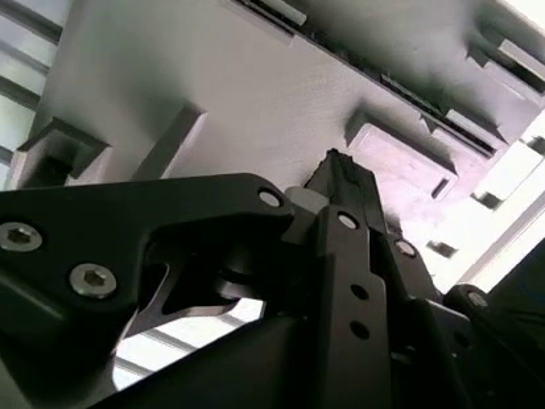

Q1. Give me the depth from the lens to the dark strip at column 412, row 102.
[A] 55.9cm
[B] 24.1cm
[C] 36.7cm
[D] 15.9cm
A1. [B] 24.1cm

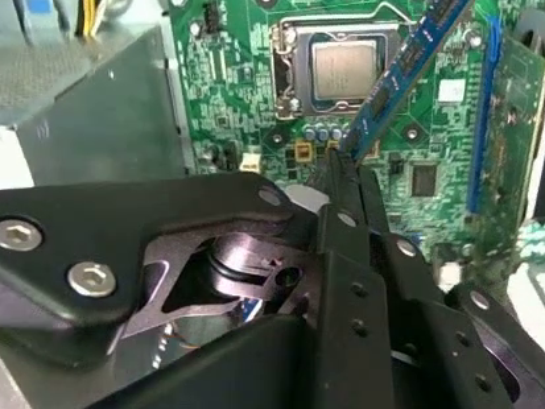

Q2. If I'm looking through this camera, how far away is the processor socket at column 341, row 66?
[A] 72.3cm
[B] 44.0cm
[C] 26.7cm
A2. [C] 26.7cm

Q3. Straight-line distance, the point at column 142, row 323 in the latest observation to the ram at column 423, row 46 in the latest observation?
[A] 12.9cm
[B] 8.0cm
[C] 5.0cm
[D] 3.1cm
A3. [A] 12.9cm

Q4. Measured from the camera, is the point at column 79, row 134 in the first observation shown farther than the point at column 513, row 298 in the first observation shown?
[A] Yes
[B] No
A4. [B] No

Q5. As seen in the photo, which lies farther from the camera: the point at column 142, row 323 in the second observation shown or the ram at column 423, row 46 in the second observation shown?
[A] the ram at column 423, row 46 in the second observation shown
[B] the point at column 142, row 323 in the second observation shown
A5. [A] the ram at column 423, row 46 in the second observation shown

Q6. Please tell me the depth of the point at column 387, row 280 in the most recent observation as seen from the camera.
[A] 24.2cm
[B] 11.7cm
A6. [B] 11.7cm

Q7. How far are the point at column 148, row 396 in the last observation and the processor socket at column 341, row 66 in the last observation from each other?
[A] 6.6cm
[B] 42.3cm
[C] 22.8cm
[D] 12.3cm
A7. [C] 22.8cm

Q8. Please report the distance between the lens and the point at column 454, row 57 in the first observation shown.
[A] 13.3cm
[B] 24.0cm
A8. [B] 24.0cm

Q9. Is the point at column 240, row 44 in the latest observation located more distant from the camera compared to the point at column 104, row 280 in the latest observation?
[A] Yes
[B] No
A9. [A] Yes

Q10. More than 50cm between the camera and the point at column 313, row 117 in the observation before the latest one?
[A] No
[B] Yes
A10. [A] No

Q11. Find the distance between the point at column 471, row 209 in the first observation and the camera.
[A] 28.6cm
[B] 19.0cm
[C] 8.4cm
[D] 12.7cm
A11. [A] 28.6cm

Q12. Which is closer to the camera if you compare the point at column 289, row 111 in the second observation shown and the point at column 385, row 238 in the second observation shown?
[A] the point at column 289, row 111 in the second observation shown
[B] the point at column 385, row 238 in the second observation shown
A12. [B] the point at column 385, row 238 in the second observation shown

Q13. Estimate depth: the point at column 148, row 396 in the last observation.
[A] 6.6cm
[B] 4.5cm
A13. [A] 6.6cm

